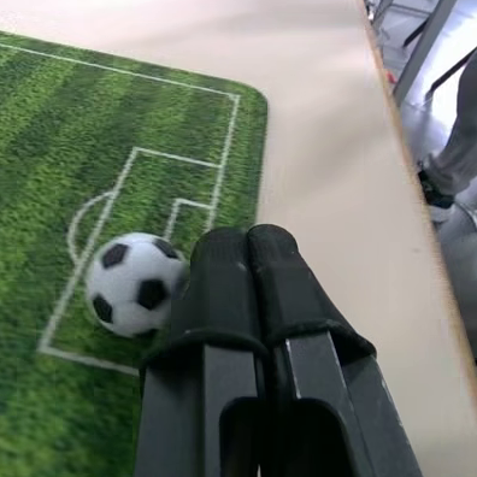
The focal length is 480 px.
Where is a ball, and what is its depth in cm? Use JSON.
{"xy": [135, 282], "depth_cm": 9.8}
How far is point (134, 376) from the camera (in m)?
0.098
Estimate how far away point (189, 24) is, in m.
0.240
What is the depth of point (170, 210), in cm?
13.9
